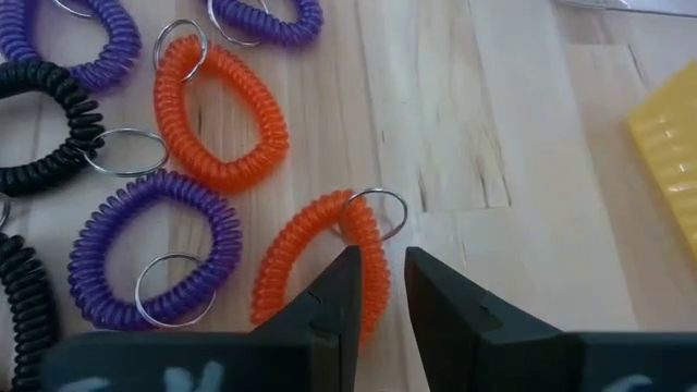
Input: Camera-to-purple keychain @ 153,249 range, in cm?
Output: 11.9 cm
Input: Could you estimate how far the point at 148,293 is from the camera, in cm?
Output: 11.6 cm
Input: Tell me if the point at 584,317 is beyond 10 cm from the camera.
Output: yes
Input: need distance the purple keychain @ 153,249 to the point at 539,125
(in cm)
Output: 16.3 cm
